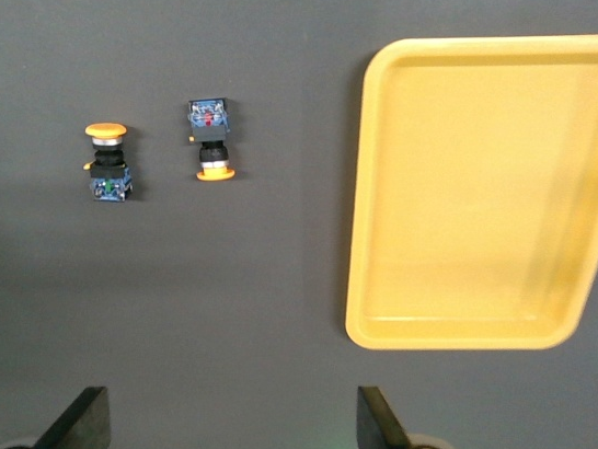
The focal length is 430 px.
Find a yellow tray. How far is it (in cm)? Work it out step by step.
Position in the image: (476, 229)
Edges: (473, 38), (473, 348)
Apparent size = 348 - 38 = 310 px
True size ≈ 33.7 cm
Depth = focal length · true size / apparent size = 430 · 33.7 / 310 = 46.7 cm
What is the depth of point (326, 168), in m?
0.447
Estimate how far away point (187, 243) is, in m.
0.490
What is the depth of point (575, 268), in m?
0.460
